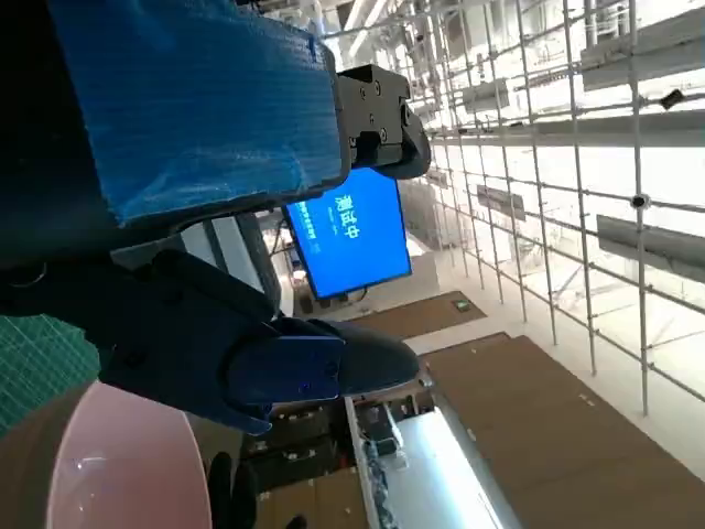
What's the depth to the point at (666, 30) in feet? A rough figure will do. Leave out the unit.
7
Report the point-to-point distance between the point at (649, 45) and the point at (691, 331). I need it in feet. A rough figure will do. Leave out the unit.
6
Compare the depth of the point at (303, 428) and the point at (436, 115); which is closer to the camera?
point at (303, 428)
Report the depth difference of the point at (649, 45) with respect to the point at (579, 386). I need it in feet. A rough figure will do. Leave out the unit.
-2
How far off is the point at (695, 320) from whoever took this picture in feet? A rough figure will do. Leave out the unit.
9
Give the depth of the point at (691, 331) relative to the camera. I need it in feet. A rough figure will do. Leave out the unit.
9
